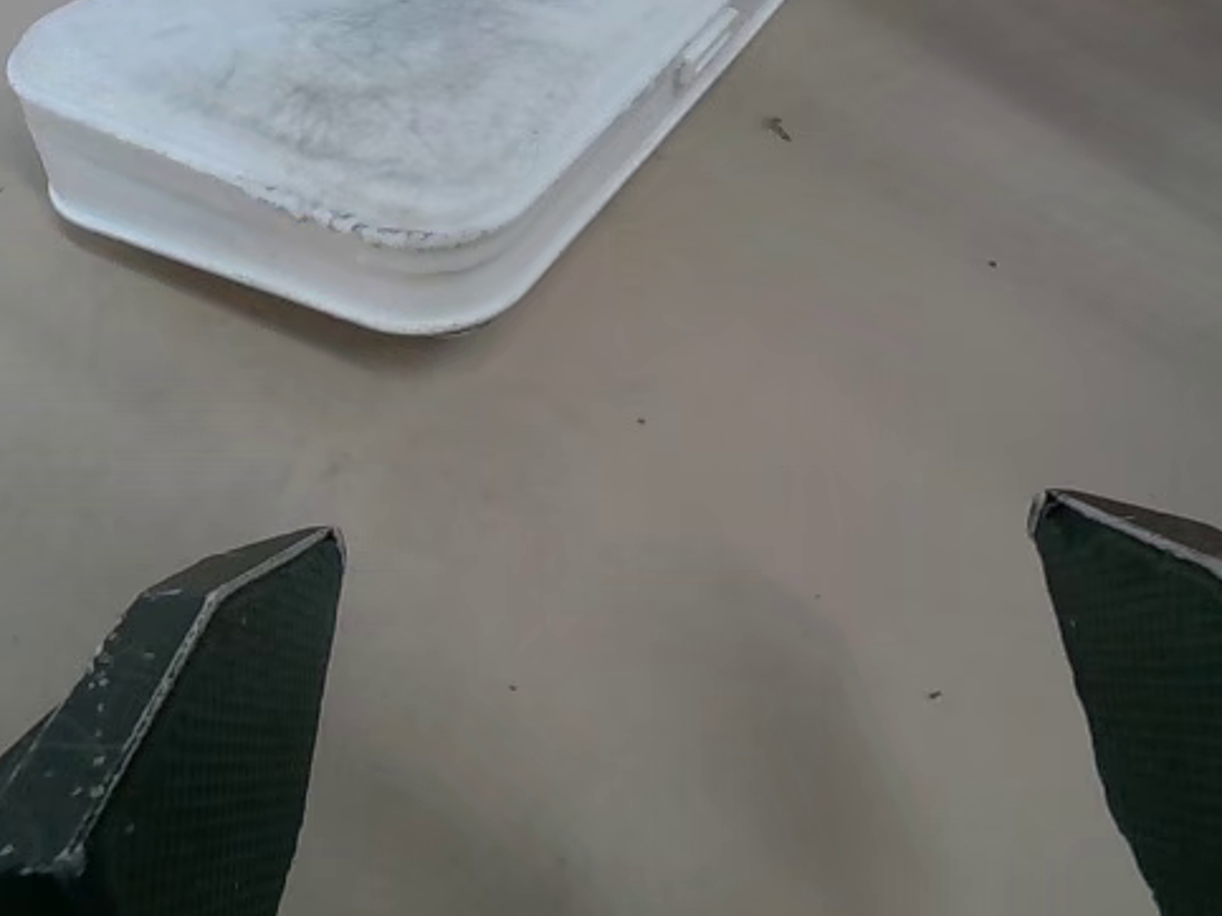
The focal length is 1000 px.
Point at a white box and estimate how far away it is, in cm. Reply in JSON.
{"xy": [426, 92], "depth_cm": 15.5}
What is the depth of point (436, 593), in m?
0.130
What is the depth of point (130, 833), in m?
0.060
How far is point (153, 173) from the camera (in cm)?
14.3
